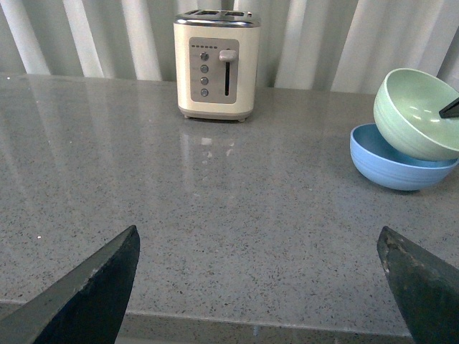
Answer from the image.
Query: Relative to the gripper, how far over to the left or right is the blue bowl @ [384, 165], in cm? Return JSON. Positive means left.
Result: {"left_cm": -18.0}
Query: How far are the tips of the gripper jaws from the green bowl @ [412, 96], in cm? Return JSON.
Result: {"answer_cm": 42.2}
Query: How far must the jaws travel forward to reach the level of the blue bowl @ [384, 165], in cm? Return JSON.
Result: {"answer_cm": 22.8}
